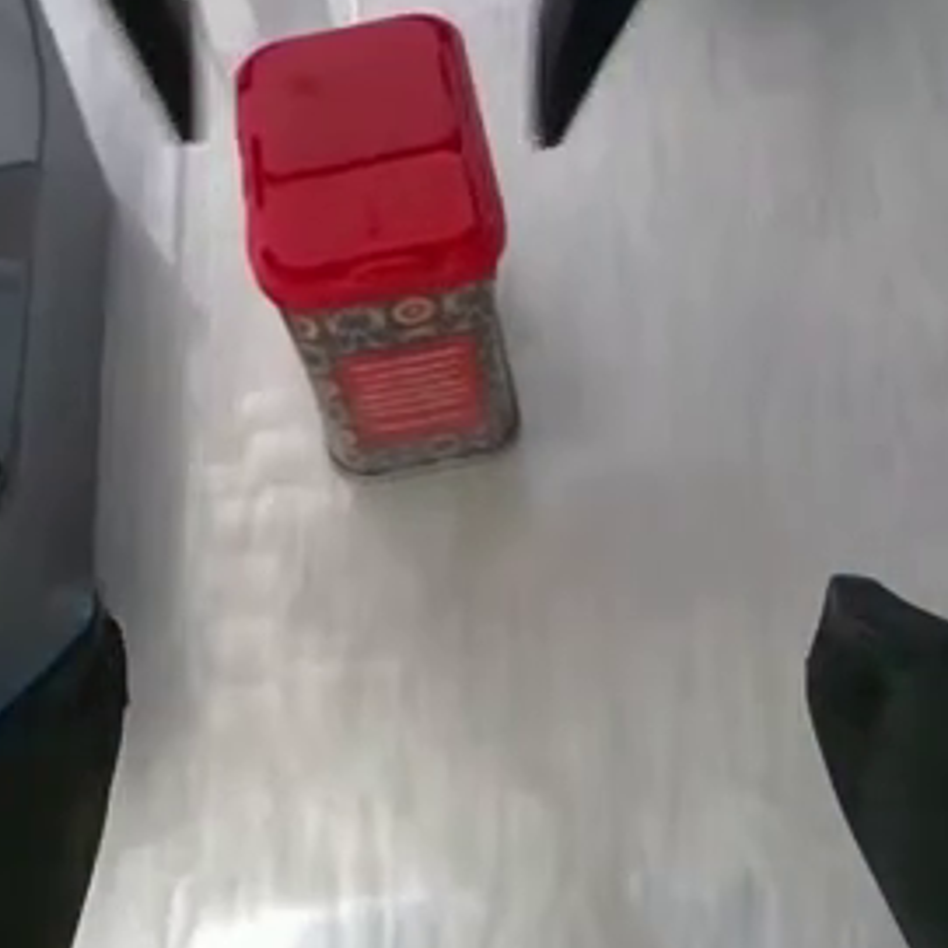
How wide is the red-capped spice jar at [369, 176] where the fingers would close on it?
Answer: 45 mm
